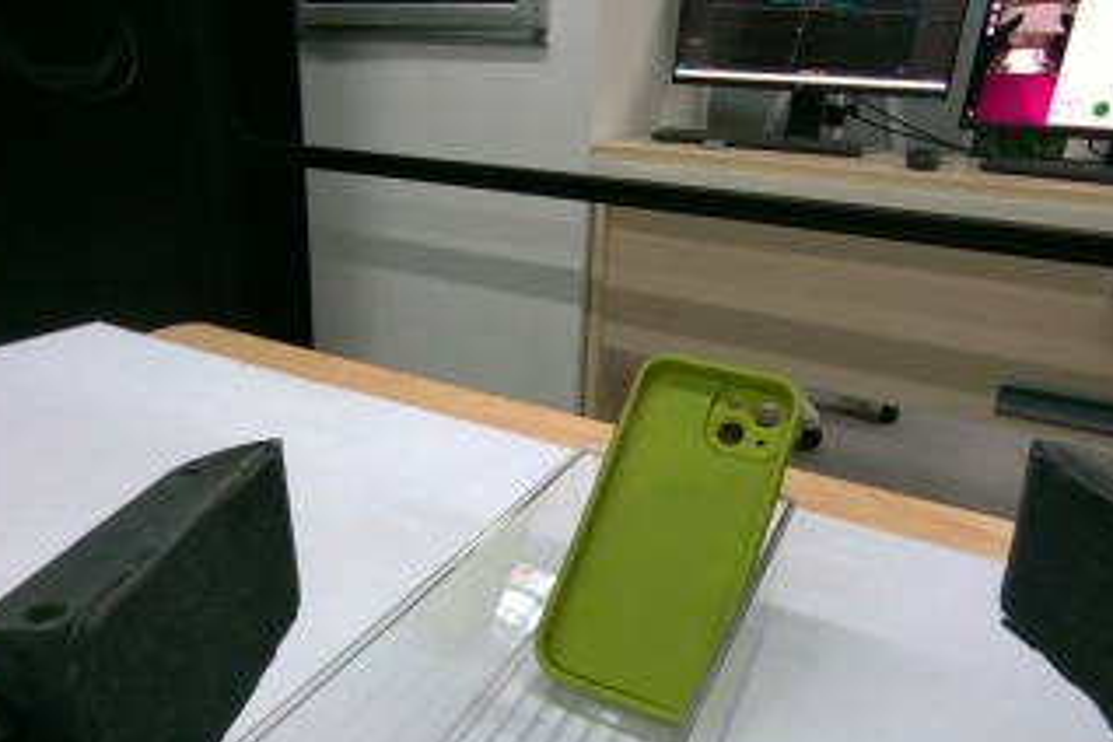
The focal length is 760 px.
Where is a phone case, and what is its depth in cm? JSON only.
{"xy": [677, 519], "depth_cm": 32.5}
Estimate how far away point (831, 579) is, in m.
0.39
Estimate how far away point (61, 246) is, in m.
1.40
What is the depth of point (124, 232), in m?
1.49
